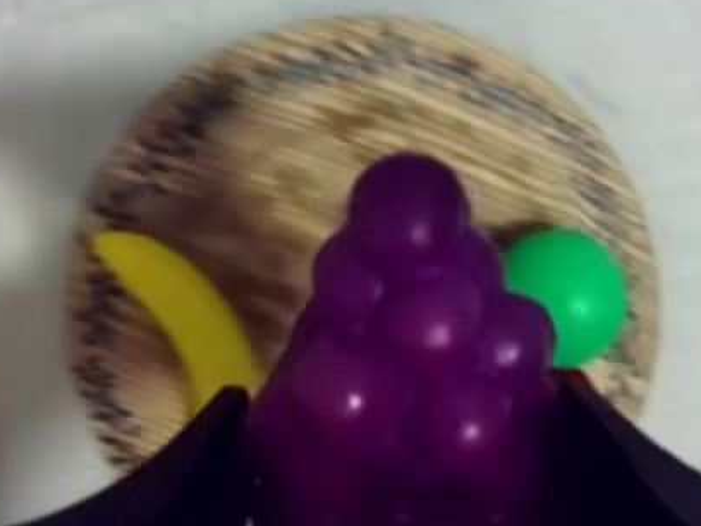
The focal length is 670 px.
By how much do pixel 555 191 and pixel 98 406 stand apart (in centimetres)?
27.1

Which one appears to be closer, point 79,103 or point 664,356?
point 79,103

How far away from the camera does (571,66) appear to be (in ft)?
1.150

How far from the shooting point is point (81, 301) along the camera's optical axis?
0.324 metres

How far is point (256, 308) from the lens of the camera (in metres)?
0.343

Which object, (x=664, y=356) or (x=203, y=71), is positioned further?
(x=664, y=356)

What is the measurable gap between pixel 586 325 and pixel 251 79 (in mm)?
202

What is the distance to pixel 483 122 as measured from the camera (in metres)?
0.340

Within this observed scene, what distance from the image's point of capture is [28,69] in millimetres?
317

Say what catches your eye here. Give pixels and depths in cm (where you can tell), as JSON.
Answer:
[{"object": "banana", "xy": [182, 320], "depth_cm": 30.1}, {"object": "board", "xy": [377, 85], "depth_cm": 33.2}, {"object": "grapes", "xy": [414, 370]}]

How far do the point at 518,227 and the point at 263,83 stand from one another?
0.507ft

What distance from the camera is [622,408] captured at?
0.362 metres

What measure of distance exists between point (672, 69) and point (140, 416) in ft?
1.202

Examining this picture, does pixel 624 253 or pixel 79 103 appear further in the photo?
pixel 624 253

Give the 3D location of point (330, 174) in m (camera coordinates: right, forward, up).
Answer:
(-0.010, 0.340, 0.045)

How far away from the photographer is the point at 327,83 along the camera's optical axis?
32.9 centimetres

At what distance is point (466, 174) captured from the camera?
348 millimetres

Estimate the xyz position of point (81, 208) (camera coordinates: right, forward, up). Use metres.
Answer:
(-0.141, 0.328, 0.028)
